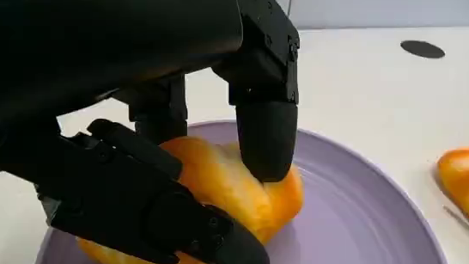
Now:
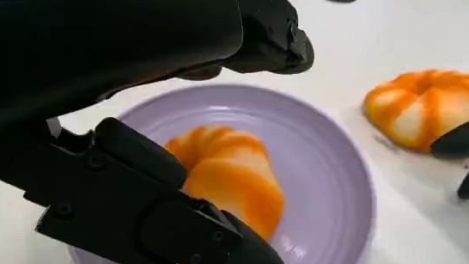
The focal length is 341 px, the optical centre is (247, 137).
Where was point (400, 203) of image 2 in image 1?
out of view
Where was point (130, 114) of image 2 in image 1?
hidden
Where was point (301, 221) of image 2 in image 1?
out of view
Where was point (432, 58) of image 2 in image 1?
out of view
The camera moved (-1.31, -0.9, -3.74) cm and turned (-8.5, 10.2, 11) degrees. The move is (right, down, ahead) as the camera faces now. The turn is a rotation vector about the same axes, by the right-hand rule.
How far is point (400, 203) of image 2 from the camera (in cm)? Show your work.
Match in image 1: out of view, so can't triangulate
Depth ≈ 24.2 cm
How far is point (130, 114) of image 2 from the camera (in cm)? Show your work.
Match in image 1: hidden, so can't triangulate
Depth ≈ 26.8 cm
